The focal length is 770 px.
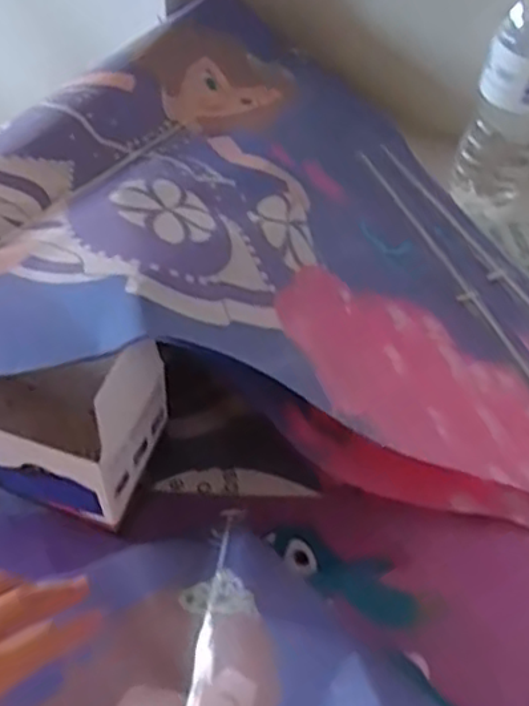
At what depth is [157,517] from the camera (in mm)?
507

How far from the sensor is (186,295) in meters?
0.450

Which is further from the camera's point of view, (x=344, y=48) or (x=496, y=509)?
(x=344, y=48)

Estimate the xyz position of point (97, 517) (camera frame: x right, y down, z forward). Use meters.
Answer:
(-0.104, 0.102, 0.479)

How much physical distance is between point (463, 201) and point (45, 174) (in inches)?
14.74

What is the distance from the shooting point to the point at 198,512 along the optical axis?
1.689 ft

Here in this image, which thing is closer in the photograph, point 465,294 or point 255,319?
point 255,319

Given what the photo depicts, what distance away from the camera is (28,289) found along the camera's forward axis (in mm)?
447

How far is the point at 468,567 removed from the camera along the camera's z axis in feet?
1.612

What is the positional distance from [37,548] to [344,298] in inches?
10.27

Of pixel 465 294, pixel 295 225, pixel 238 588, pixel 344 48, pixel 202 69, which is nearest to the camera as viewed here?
pixel 238 588

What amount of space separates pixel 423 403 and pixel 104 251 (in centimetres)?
23.0

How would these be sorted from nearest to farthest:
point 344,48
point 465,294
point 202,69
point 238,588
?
1. point 238,588
2. point 465,294
3. point 202,69
4. point 344,48

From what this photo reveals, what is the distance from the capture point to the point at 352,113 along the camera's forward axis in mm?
754

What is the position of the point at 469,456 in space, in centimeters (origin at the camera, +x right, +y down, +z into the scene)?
(13.1, 6.6, 50.2)

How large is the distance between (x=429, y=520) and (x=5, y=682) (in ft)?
0.895

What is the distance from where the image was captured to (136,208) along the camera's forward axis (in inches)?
20.14

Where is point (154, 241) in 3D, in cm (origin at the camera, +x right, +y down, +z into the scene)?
(-7.0, -7.2, 48.4)

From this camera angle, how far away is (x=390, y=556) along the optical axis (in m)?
0.500

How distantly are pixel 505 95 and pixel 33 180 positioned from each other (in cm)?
36.3

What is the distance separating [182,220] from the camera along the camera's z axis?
1.671 ft

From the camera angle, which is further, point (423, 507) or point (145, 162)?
point (145, 162)

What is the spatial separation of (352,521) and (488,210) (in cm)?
33.5
